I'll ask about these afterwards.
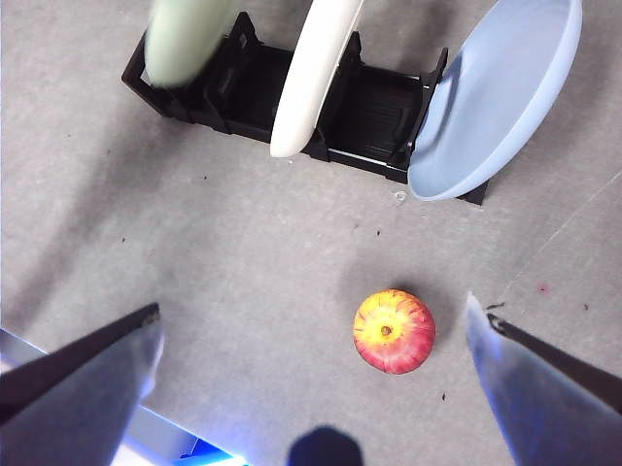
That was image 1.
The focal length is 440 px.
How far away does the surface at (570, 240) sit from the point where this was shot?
Roughly 0.405 m.
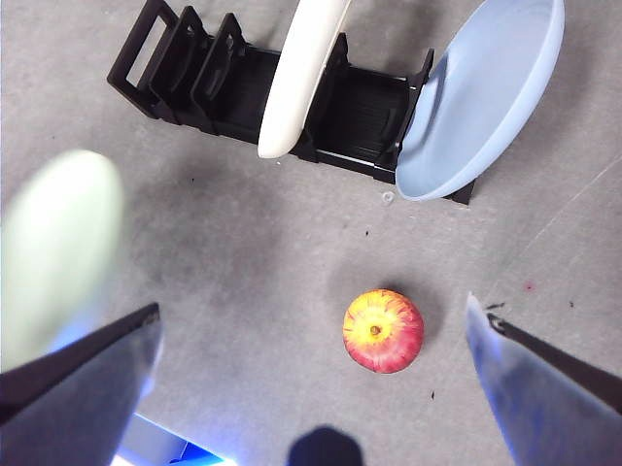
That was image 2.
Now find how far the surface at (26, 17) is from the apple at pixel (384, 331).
Roughly 0.693 m.
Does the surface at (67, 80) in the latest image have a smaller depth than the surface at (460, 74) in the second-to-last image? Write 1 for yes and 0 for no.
0
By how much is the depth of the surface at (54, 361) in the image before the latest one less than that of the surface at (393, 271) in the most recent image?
0.358 m.
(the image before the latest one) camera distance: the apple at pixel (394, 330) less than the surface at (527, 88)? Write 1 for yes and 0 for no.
0
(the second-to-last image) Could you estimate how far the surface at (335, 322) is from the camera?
Roughly 0.116 m.
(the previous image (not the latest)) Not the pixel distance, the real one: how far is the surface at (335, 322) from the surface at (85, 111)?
Roughly 0.598 m.
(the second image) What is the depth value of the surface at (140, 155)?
Roughly 0.537 m.
